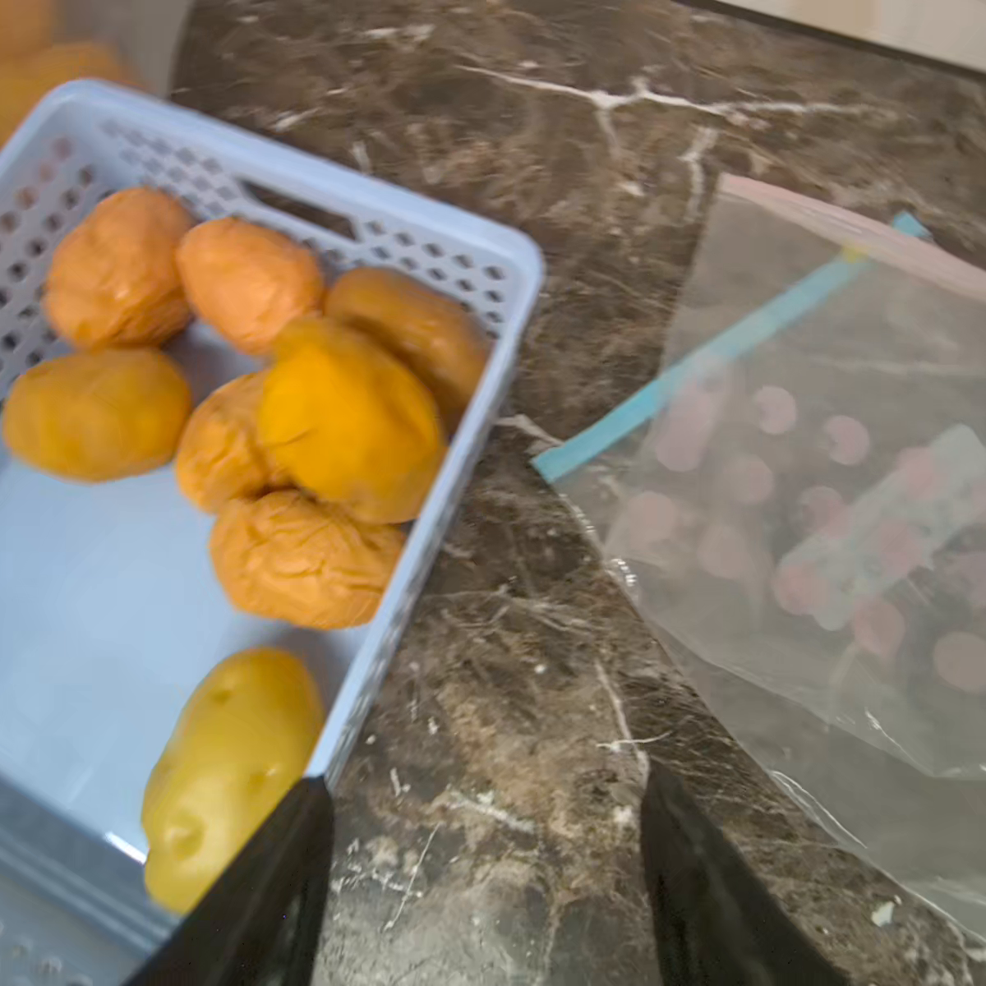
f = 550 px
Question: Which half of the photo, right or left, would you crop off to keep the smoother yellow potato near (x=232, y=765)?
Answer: right

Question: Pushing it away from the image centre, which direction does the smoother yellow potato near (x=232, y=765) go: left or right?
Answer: left

